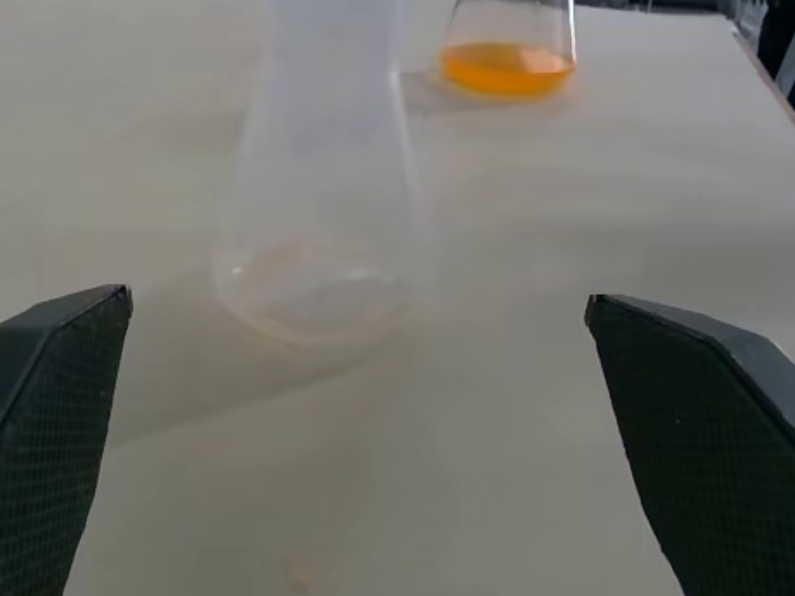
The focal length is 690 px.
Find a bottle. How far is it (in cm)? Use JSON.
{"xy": [510, 40], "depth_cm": 44.4}
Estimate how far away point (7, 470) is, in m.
0.062
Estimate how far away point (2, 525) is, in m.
0.062
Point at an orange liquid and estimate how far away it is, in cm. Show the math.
Location: (482, 66)
Endpoints: (442, 70), (572, 70)
Size in the image = 572 - 442 = 130 px
Physical size ≈ 8.7 cm
Distance = focal length * physical size / size in the image = 690 * 8.7 / 130 = 46.2 cm
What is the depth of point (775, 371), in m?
0.070
